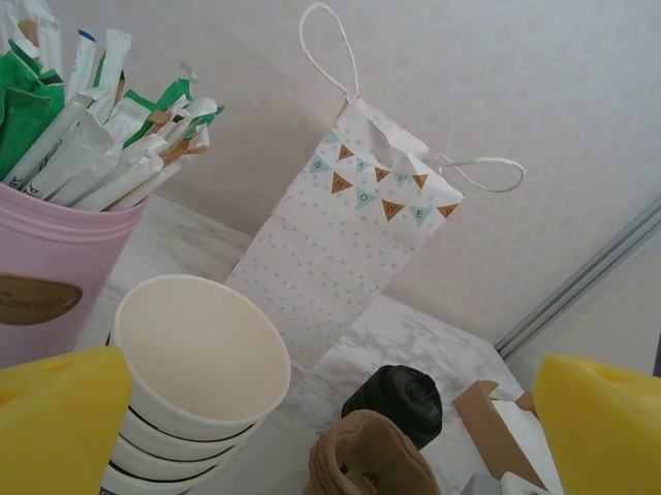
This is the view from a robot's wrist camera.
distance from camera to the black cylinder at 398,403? 40 cm
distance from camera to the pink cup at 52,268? 23 cm
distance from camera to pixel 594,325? 83 cm
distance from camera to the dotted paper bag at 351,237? 33 cm
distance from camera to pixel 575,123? 66 cm
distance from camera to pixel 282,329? 36 cm
